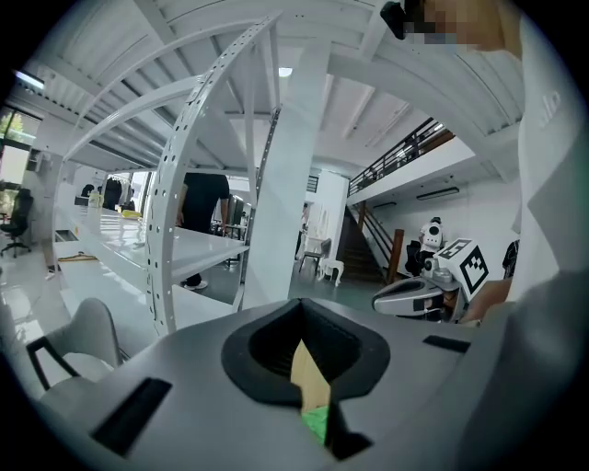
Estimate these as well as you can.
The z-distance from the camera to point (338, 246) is 2.8 m.
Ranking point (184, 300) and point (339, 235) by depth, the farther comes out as point (339, 235).
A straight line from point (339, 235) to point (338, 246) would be 0.2 m long.
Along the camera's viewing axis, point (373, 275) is 3.1 m out.
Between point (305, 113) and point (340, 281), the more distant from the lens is point (340, 281).
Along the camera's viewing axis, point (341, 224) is 2.7 m out.
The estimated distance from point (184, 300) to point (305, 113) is 1.3 m.
